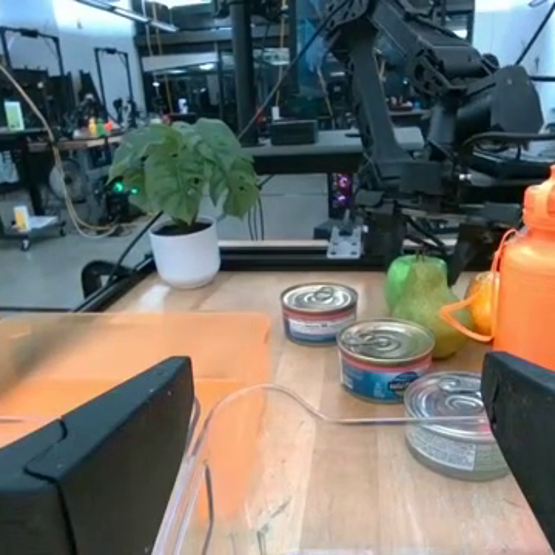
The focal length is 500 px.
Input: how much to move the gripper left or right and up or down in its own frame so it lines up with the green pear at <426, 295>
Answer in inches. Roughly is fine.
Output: 5 in right and 5 in down
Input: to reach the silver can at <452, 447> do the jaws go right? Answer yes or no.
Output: yes
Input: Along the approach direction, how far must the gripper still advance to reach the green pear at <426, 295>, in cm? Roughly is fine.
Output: 34 cm
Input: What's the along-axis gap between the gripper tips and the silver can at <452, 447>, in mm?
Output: 175 mm
